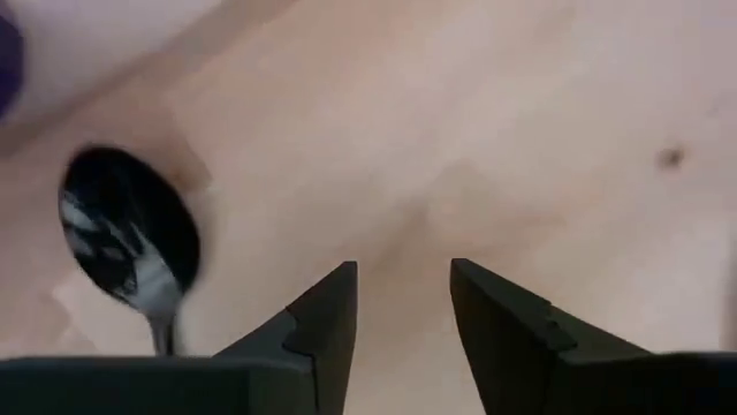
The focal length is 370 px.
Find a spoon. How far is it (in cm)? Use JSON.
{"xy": [131, 235], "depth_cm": 11.4}
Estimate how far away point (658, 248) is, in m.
0.154
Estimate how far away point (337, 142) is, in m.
0.139
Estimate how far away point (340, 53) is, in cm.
13.9
